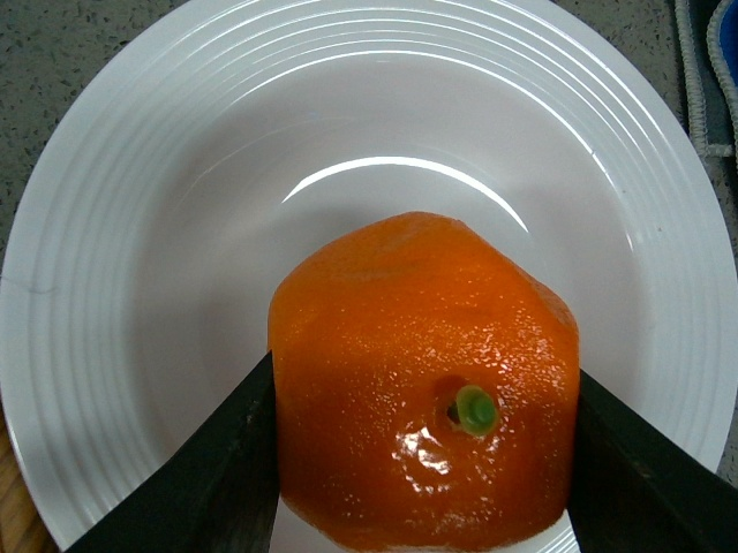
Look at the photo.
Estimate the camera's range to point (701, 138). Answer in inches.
approximately 7.4 inches

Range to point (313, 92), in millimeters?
approximately 141 millimeters

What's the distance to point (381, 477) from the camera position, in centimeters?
approximately 7.5 centimeters

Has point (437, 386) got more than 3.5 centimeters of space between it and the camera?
yes

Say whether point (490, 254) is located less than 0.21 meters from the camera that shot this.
yes

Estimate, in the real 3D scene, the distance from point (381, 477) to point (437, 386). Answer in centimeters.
approximately 1.8 centimeters

